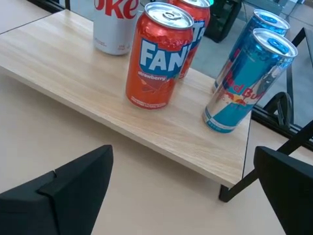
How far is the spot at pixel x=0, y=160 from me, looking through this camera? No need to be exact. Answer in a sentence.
The distance between the lens and the spot at pixel x=0, y=160 is 25 cm.
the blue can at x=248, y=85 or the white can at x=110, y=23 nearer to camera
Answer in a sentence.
Of the blue can at x=248, y=85 and the white can at x=110, y=23, the one in front from the camera's view is the blue can.
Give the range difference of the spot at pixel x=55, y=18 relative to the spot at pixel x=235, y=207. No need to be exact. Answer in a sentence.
The depth of the spot at pixel x=55, y=18 exceeds that of the spot at pixel x=235, y=207 by 12 cm.
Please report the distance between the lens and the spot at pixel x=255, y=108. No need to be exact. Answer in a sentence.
In this image, the depth of the spot at pixel x=255, y=108 is roughly 40 cm.
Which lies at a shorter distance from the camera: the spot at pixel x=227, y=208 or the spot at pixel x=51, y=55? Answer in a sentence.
Checking the spot at pixel x=227, y=208 against the spot at pixel x=51, y=55, the one with less depth is the spot at pixel x=227, y=208.
